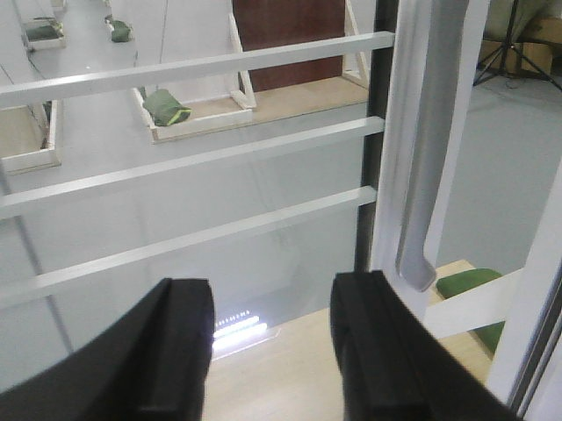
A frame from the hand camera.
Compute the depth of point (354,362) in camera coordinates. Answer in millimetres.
About 86 millimetres.

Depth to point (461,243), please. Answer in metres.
About 1.607 metres.

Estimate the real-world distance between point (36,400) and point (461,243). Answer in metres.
About 1.709 metres.

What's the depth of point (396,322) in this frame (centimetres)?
About 9.2 centimetres.

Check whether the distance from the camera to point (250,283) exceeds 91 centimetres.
No.

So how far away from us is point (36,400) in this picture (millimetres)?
About 78 millimetres.

